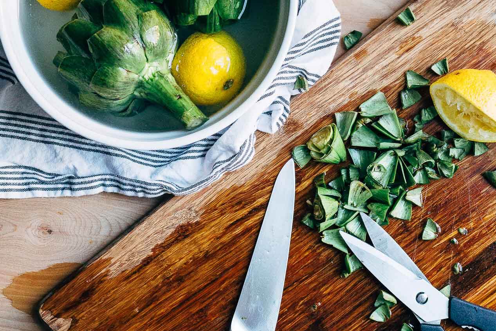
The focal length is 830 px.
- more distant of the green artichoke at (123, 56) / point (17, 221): point (17, 221)
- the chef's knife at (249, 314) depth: 72.6 cm
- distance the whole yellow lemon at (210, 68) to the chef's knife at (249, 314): 22.7 cm
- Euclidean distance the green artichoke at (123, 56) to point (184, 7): 6.2 cm
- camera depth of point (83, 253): 74.7 cm
